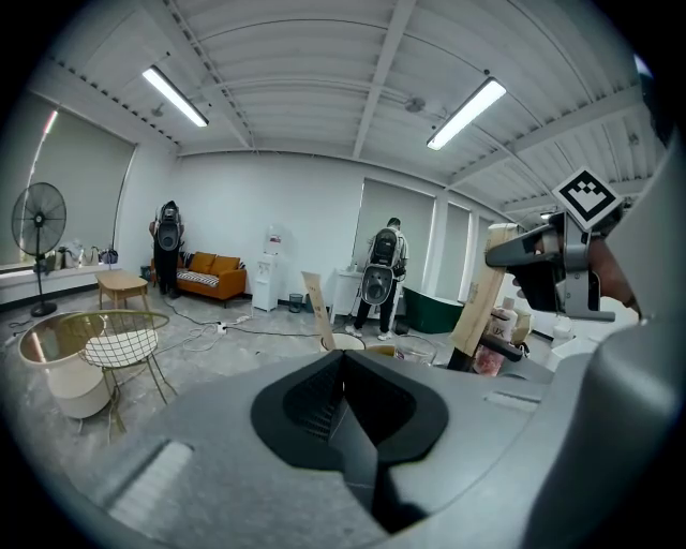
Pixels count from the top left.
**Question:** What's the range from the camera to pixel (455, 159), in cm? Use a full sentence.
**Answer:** Pixel (455, 159) is at a depth of 202 centimeters.

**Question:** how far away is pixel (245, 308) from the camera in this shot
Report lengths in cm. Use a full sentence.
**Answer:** In camera coordinates, pixel (245, 308) has a depth of 225 centimeters.

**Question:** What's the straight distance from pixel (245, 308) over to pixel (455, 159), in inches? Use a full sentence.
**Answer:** The 3D distance between pixel (245, 308) and pixel (455, 159) comes to 162 inches.

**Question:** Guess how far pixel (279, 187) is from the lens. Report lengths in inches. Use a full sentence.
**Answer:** In camera coordinates, pixel (279, 187) has a depth of 100 inches.

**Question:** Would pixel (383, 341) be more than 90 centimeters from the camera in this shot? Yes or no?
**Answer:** yes

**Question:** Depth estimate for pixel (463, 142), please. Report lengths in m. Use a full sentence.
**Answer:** Seen from the camera, pixel (463, 142) lies at a depth of 1.59 meters.

